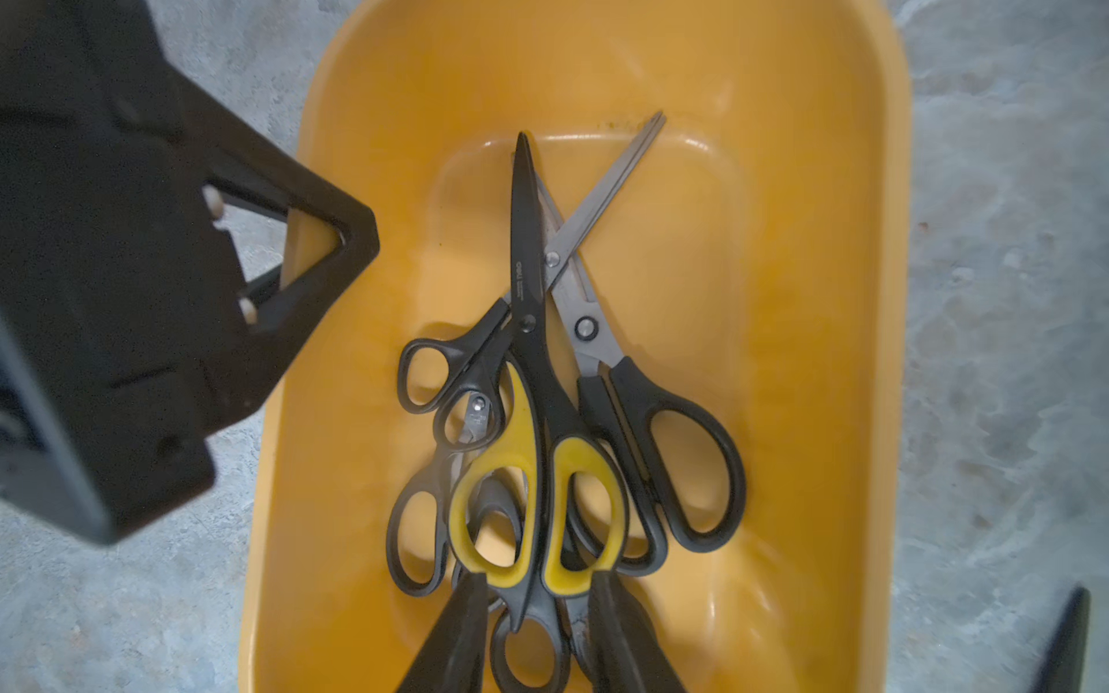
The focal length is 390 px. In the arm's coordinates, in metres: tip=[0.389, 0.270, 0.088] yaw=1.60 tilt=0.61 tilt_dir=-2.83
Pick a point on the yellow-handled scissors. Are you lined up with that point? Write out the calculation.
Yellow-handled scissors: pixel (544, 443)
Where the gripper would land if lowered vertically: (567, 525)
Gap right in the image ≈ -0.009 m
Gap up in the image ≈ 0.028 m
Image right, in the arm's axes = (cos(yaw), sin(yaw)) = (cos(1.60), sin(1.60)) = (-0.029, 1.000)
Image up, in the arm's axes = (-sin(yaw), cos(yaw)) = (-1.000, -0.029)
Move = gap right · image right + gap up · image up = -0.009 · (-0.029, 1.000) + 0.028 · (-1.000, -0.029) = (-0.028, -0.010) m
Goal = tip + move = (0.389, 0.270) + (-0.028, -0.010) = (0.361, 0.260) m
Distance to move = √((-0.028)² + (-0.010)²) = 0.030 m
Lined up (within 0.02 m)? 0.030 ≥ 0.02, so no
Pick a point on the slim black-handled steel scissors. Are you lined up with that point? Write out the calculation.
Slim black-handled steel scissors: pixel (471, 364)
Where the gripper would land if lowered vertically: (567, 525)
Gap right in the image ≈ -0.041 m
Gap up in the image ≈ 0.058 m
Image right, in the arm's axes = (cos(yaw), sin(yaw)) = (cos(1.60), sin(1.60)) = (-0.029, 1.000)
Image up, in the arm's axes = (-sin(yaw), cos(yaw)) = (-1.000, -0.029)
Move = gap right · image right + gap up · image up = -0.041 · (-0.029, 1.000) + 0.058 · (-1.000, -0.029) = (-0.057, -0.043) m
Goal = tip + move = (0.389, 0.270) + (-0.057, -0.043) = (0.332, 0.227) m
Distance to move = √((-0.057)² + (-0.043)²) = 0.071 m
Lined up (within 0.02 m)? 0.071 ≥ 0.02, so no
